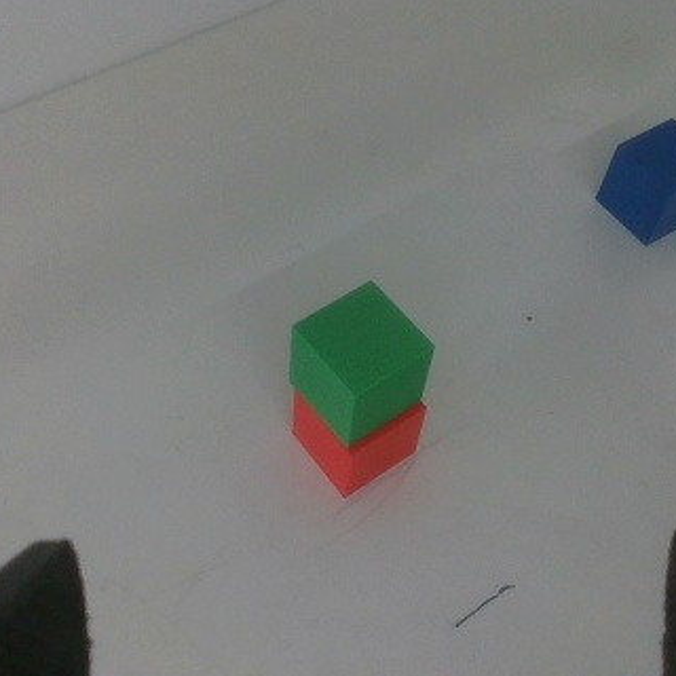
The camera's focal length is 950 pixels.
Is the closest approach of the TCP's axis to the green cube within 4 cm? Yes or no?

No

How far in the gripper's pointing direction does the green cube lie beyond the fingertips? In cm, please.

31.9

